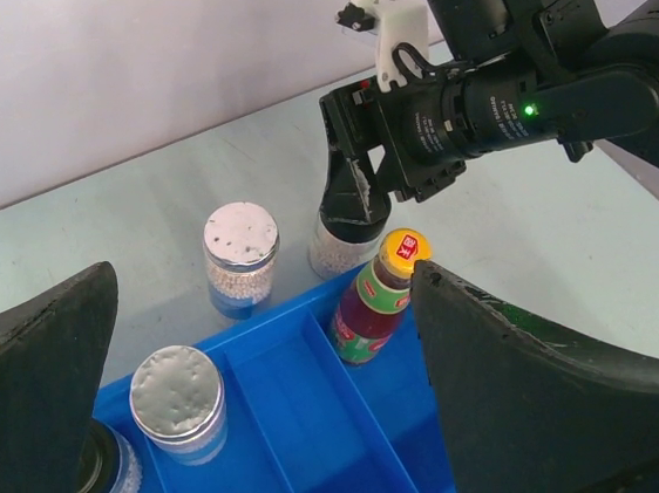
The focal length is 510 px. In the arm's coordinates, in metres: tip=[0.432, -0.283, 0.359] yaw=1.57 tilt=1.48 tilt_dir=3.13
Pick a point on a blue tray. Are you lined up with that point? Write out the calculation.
Blue tray: at (333, 423)
Going straight down, the gripper lands at: (243, 457)
Gap right in the picture ≈ 0.080 m
Gap up in the picture ≈ 0.028 m
Picture right, in the arm's axes = (cos(yaw), sin(yaw)) = (cos(1.57), sin(1.57)) = (0.001, 1.000)
Picture up, in the arm's axes = (-sin(yaw), cos(yaw)) = (-1.000, 0.001)
Move = gap right * picture right + gap up * picture up = 0.080 * (0.001, 1.000) + 0.028 * (-1.000, 0.001) = (-0.028, 0.080) m
New position = tip + move = (0.432, -0.283) + (-0.028, 0.080) = (0.404, -0.203) m
Length of the move = sqrt((-0.028)^2 + 0.080^2) = 0.085 m
Lined up (within 0.02 m)? 0.085 >= 0.02, so no
